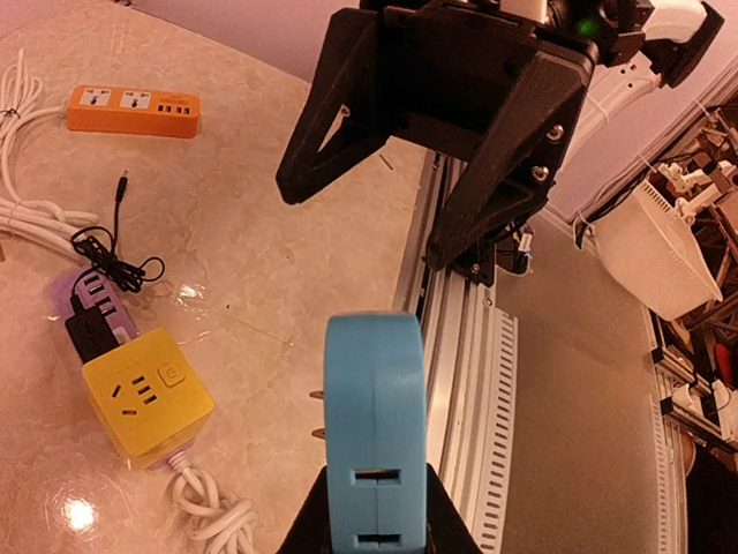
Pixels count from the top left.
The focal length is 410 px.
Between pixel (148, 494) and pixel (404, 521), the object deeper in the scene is pixel (148, 494).
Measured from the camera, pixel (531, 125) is 110 millimeters away.
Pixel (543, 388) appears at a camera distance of 462 millimeters.
